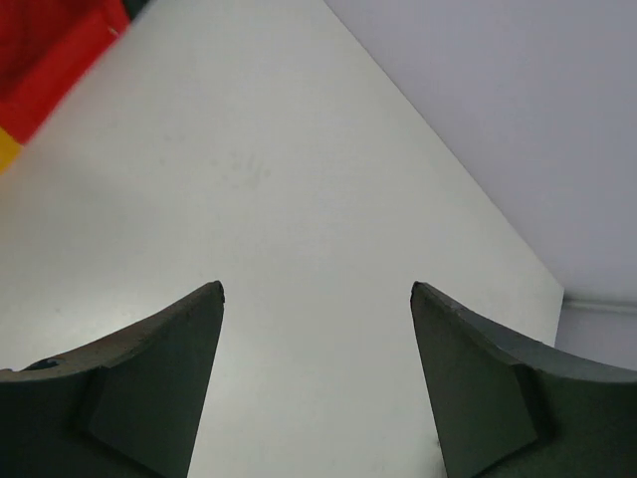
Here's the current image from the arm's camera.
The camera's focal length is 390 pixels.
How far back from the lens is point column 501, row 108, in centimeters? I'd say 51.0 cm.
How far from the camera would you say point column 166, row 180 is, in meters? It's 0.336 m away.
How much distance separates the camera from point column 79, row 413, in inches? I'd estimate 2.4 in.
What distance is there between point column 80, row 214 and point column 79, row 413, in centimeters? Just about 27.9 cm.
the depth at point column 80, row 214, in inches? I'd say 11.6 in.
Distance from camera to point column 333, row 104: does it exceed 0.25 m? Yes.
